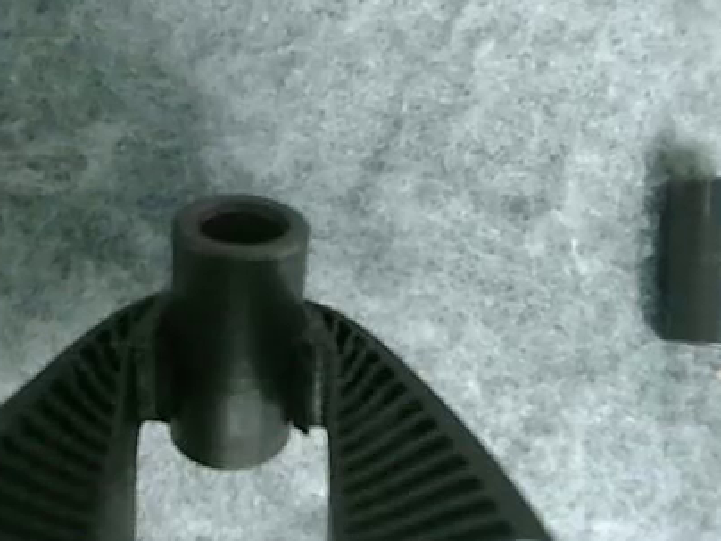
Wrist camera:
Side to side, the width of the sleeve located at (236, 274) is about 2.2 centimeters.
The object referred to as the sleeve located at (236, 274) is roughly 3.8 centimeters long.
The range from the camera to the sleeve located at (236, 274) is 10.0 centimeters.
